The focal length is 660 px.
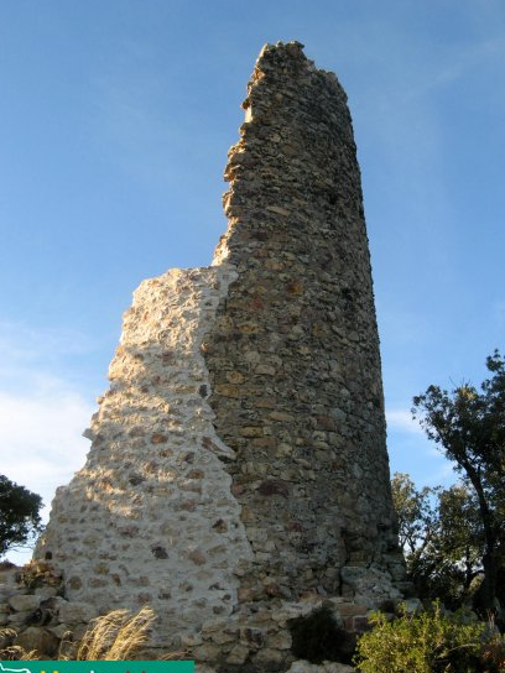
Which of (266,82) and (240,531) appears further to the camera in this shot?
(266,82)

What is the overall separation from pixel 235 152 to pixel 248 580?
5.63 meters

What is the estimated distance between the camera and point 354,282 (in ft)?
31.2

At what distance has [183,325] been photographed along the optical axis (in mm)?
8264

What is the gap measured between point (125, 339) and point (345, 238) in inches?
138

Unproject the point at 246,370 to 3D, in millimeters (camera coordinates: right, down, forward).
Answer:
(-67, 408, 7944)

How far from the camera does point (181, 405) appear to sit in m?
7.76

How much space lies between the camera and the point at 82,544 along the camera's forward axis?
7307mm

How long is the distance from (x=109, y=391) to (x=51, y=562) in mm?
2124

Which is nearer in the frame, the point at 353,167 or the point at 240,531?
the point at 240,531

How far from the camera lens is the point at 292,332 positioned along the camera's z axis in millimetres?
8403

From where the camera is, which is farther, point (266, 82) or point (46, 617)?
point (266, 82)

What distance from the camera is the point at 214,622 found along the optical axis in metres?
6.46

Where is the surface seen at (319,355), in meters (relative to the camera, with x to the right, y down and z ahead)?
(0.87, 0.25, 8.51)

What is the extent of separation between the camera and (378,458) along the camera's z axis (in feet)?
29.2

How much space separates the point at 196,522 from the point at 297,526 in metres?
1.14

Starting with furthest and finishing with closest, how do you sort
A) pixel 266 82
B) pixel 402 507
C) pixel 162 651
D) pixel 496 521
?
pixel 402 507 > pixel 496 521 > pixel 266 82 > pixel 162 651

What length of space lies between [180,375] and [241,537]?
2051 millimetres

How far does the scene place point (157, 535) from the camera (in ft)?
23.3

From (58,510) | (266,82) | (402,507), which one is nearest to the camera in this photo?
(58,510)

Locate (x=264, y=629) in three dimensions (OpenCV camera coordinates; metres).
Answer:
(0.11, 2.85, 6.42)

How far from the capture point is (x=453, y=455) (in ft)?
44.2

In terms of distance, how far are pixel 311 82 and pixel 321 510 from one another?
649 cm
